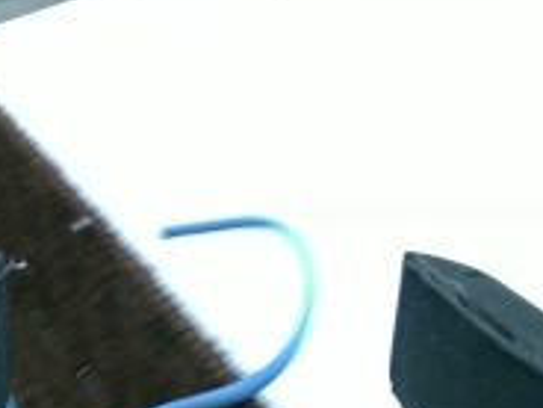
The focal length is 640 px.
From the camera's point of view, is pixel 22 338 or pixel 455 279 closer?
pixel 455 279

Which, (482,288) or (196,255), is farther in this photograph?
(196,255)

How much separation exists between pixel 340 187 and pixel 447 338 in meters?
0.291

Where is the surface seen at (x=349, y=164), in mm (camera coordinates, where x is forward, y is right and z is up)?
(400, 44, 23)

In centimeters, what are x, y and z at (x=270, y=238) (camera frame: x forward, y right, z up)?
(34.7, -0.2, -1.8)

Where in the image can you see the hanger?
(308,294)

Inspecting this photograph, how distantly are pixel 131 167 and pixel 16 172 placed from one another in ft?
0.517

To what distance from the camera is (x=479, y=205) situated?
1.277ft

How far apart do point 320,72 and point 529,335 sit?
395mm

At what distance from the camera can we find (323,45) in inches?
19.21

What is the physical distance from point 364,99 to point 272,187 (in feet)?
0.364

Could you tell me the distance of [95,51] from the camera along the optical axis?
45.1 cm

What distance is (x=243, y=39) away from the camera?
48.2 centimetres

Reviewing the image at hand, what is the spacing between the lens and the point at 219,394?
15.4 centimetres

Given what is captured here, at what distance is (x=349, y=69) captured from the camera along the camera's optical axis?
47.1cm

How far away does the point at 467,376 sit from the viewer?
0.289ft

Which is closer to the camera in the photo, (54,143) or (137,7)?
(54,143)

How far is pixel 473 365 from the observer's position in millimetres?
87
